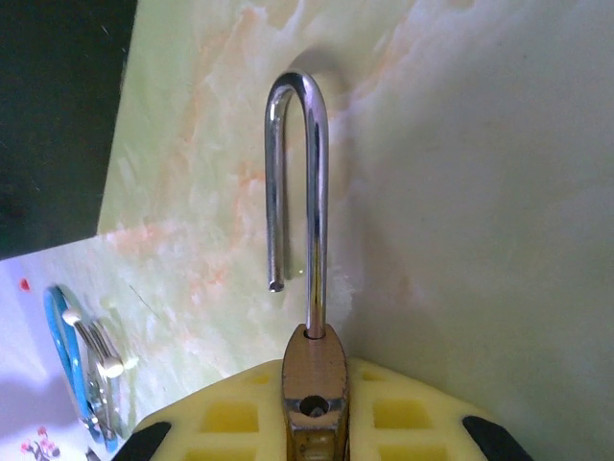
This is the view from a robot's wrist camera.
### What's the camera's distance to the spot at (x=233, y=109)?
98mm, roughly.

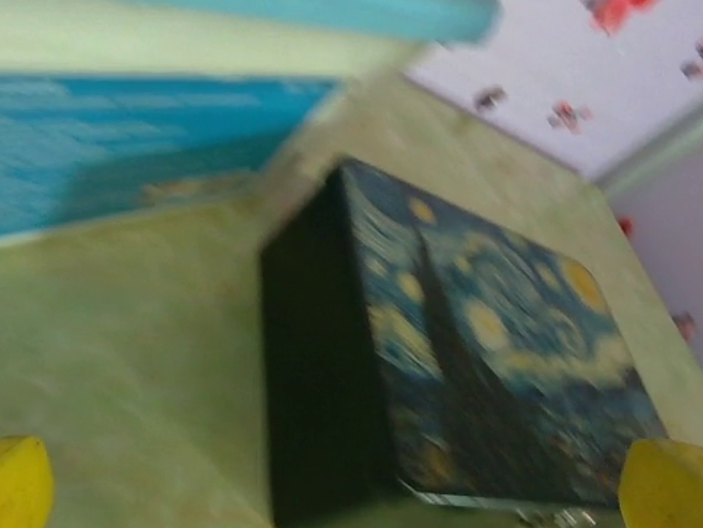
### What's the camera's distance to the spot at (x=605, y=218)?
829mm, roughly.

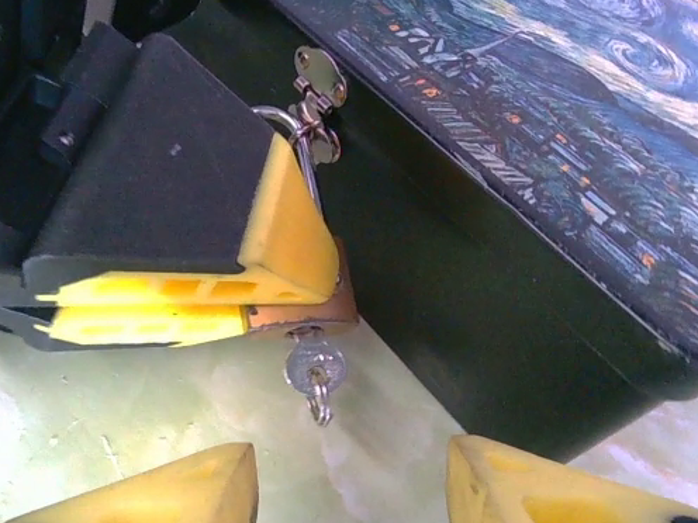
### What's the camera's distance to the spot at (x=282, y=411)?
178mm, roughly.

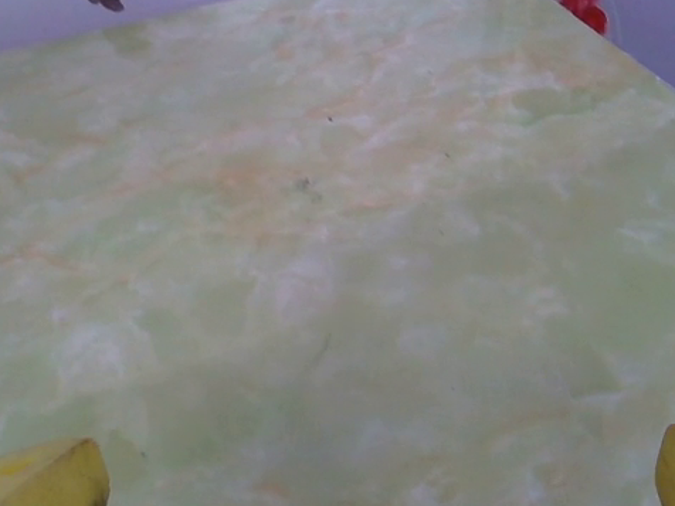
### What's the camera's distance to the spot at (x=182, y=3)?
415mm, roughly.

